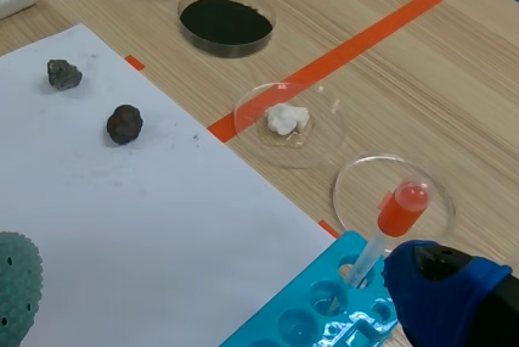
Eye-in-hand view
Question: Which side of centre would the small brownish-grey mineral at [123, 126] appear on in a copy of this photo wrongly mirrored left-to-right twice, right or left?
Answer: left

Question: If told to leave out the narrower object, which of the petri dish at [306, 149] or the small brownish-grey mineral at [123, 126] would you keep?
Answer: the petri dish

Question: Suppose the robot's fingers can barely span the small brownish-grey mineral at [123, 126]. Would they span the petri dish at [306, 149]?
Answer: no

